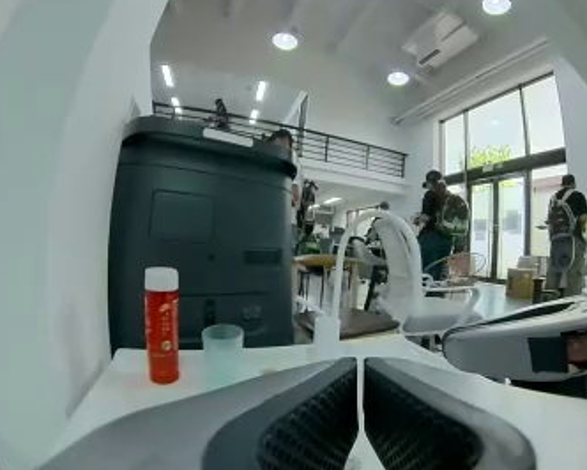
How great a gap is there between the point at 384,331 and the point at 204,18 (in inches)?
260.36

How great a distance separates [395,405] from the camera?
0.081m

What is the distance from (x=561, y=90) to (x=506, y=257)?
3.475 meters

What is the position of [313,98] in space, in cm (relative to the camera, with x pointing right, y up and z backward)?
(38.5, 321.4, -584.4)

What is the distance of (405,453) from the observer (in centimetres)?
7.5

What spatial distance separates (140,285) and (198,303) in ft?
0.485

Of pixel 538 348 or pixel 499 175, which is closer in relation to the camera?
pixel 538 348

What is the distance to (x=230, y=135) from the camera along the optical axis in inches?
25.68

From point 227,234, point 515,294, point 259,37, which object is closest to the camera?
point 227,234

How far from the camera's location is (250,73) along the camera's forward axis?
18.046ft

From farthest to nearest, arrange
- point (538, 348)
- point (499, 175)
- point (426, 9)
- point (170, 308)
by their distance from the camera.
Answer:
1. point (499, 175)
2. point (426, 9)
3. point (170, 308)
4. point (538, 348)

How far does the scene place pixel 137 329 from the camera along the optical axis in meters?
0.612

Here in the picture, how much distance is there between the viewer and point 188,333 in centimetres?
66.5

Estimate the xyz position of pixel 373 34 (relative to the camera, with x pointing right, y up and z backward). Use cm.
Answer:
(156.0, 440.1, -477.3)

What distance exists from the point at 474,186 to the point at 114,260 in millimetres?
6710

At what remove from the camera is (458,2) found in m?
3.339

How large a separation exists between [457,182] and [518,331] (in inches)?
276.71

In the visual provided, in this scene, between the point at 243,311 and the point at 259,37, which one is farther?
the point at 259,37

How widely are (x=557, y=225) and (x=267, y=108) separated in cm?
612.5

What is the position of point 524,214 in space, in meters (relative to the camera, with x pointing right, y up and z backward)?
(4.545, 0.395, -4.061)

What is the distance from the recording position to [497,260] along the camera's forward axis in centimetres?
460.3

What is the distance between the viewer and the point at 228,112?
5.948 m

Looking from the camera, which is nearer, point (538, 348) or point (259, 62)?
point (538, 348)
